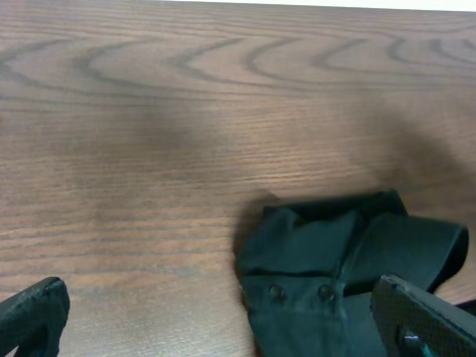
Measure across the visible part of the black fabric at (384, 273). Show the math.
Actual size ≈ 20.9 cm
Opposite edges: (244, 292), (462, 263)
Size in the image = sqrt((462 - 244)^2 + (292 - 263)^2) = 220 px
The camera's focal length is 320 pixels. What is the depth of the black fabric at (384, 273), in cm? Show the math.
Distance from the camera = focal length * actual size / size in the image = 320 * 20.9 / 220 = 30.4 cm
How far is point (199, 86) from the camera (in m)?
0.39
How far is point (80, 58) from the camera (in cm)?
37.0
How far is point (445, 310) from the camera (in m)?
0.07
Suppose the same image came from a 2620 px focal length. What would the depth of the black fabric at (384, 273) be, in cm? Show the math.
Distance from the camera = focal length * actual size / size in the image = 2620 * 20.9 / 220 = 248.9 cm
